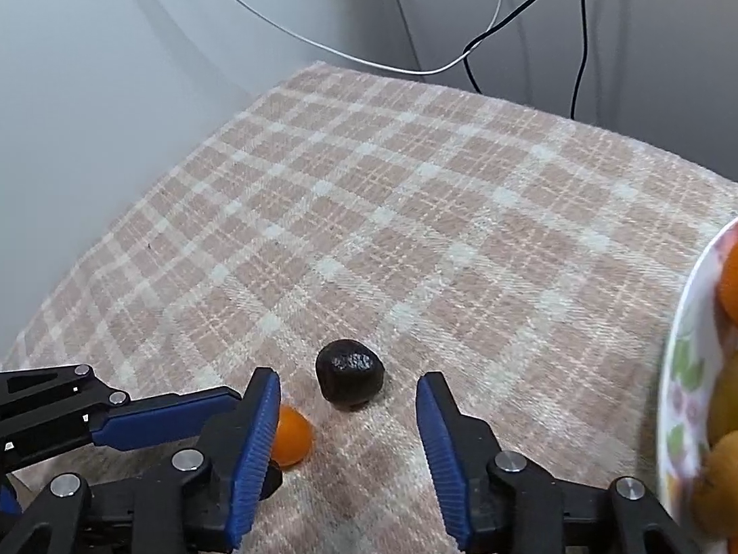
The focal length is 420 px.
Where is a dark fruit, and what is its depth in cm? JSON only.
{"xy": [349, 372], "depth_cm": 14.3}
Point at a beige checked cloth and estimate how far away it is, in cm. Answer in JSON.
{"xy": [504, 247], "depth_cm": 17.1}
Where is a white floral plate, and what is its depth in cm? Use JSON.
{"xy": [688, 345], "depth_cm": 9.0}
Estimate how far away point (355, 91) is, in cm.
29.8
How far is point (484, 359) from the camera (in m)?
0.146
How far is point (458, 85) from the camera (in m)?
0.443
